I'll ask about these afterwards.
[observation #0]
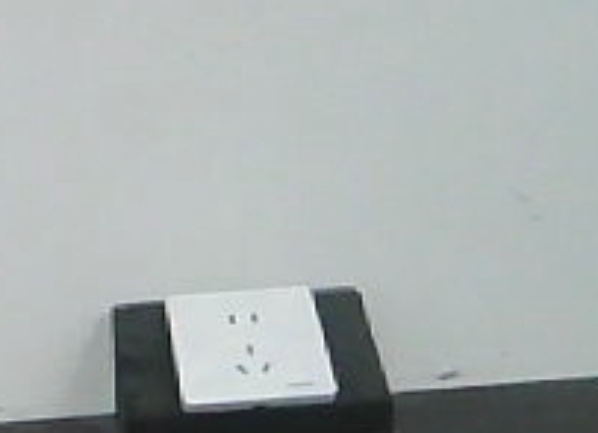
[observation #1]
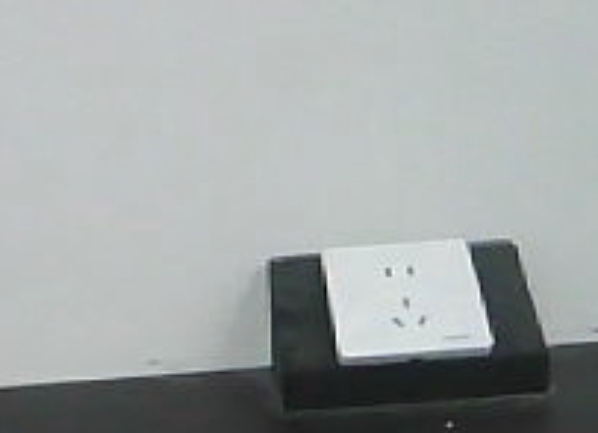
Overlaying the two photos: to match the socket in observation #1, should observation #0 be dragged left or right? Right
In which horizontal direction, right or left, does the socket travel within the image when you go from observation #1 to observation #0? Left
